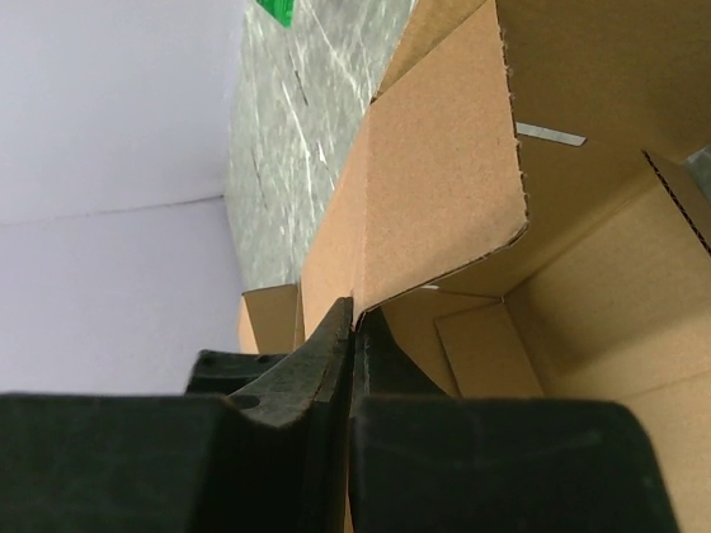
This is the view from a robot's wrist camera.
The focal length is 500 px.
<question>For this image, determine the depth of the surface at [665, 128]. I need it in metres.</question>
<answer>0.137m.</answer>
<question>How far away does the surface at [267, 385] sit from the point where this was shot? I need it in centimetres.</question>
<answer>8.5cm.</answer>
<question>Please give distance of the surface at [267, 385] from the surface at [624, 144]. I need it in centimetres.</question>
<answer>12.5cm.</answer>
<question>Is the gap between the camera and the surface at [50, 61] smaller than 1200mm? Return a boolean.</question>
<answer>True</answer>
